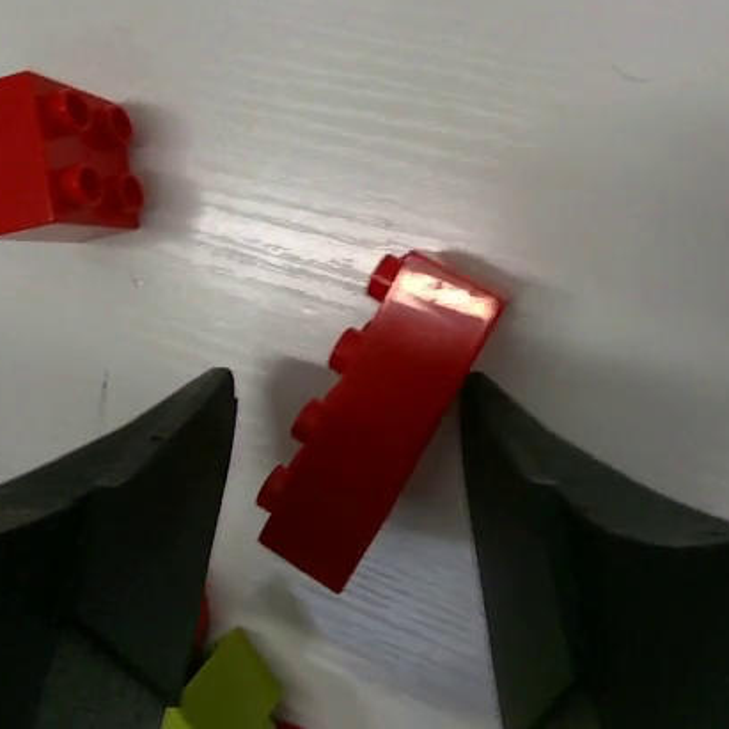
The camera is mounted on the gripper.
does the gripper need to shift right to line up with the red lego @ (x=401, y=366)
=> yes
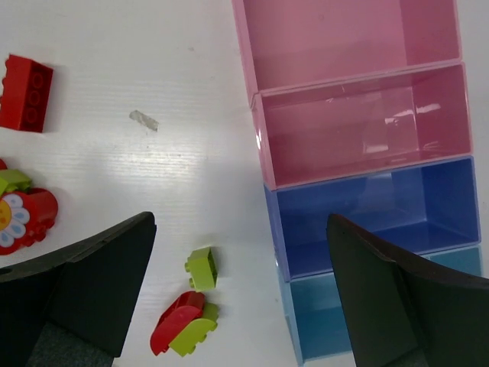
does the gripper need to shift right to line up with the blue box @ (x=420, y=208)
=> yes
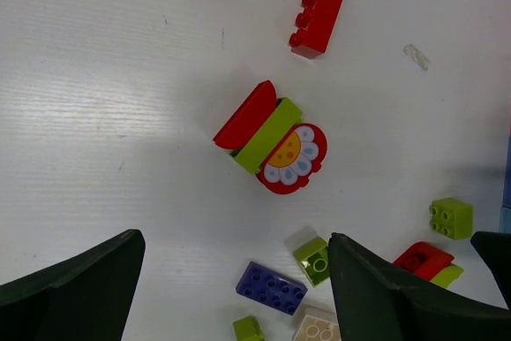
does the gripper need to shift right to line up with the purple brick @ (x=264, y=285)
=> yes
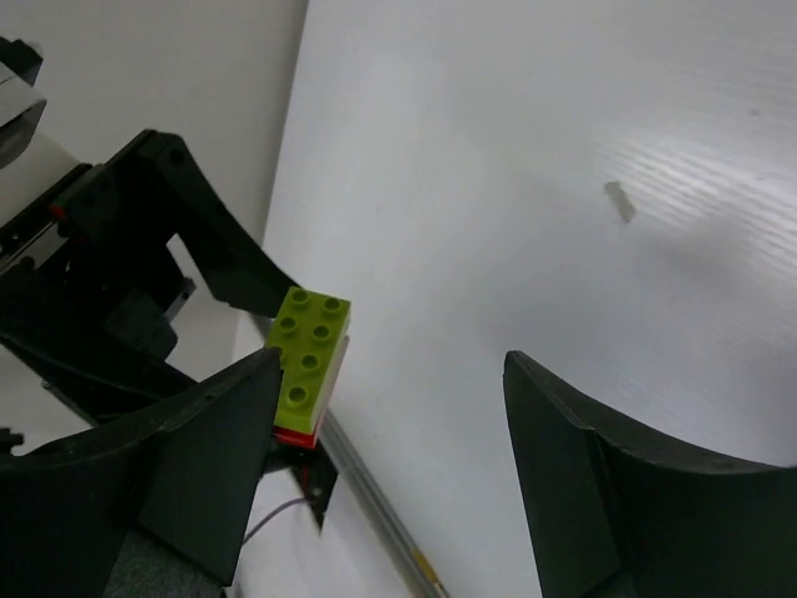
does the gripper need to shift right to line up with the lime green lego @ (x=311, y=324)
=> no
